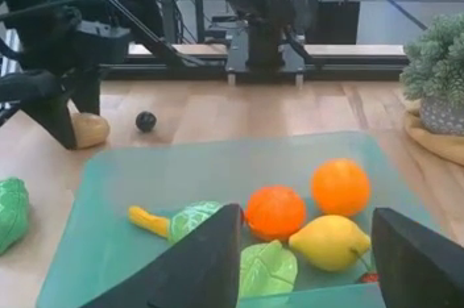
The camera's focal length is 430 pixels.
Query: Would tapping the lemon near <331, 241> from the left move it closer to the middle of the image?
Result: no
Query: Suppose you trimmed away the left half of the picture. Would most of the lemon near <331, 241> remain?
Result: yes
